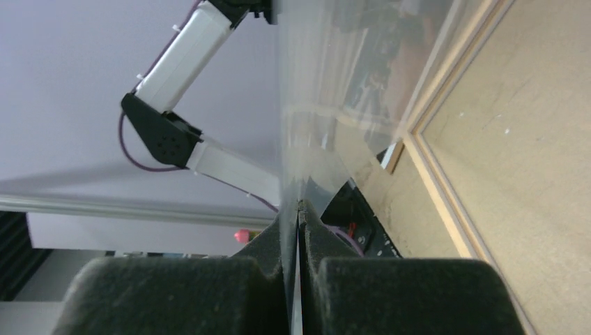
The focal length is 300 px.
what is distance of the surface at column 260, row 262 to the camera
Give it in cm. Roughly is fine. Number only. 7
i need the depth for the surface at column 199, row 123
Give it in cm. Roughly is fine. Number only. 78
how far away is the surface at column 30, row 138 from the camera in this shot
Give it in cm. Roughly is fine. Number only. 74
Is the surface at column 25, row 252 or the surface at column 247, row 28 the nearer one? surface at column 247, row 28
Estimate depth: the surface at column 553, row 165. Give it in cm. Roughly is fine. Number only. 26
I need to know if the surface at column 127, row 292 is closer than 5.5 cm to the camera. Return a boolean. True
